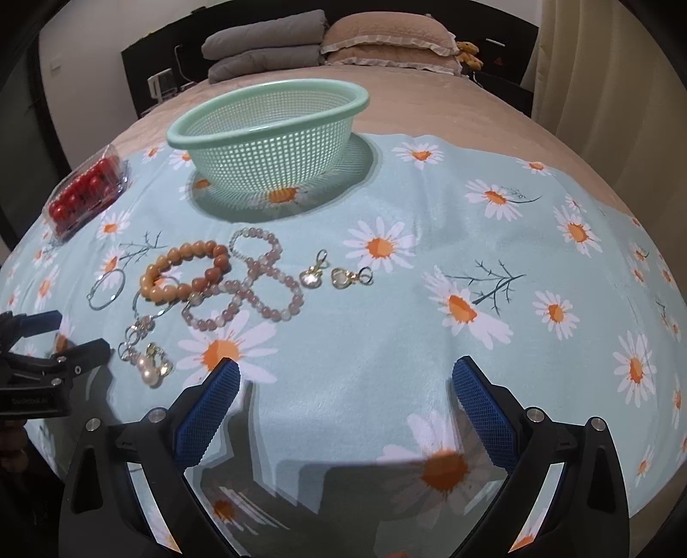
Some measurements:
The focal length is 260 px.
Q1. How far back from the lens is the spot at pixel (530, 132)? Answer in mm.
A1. Around 412 mm.

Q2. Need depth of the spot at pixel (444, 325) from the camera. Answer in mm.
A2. The camera is 148 mm from the spot at pixel (444, 325).

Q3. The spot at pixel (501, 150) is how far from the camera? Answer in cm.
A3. The depth is 29.5 cm.

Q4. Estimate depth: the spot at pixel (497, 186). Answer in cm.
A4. About 22.9 cm.

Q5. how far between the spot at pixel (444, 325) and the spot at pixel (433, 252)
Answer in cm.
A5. approx 6.0 cm

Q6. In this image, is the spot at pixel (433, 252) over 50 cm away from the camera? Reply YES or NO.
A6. NO

